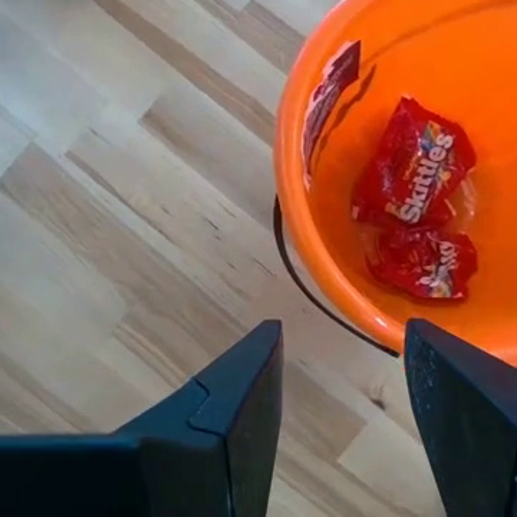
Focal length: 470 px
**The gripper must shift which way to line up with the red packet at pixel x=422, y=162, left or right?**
Right

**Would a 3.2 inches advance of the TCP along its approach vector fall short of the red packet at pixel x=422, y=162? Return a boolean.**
True

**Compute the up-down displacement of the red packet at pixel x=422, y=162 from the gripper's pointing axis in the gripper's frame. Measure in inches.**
0.4 inches up

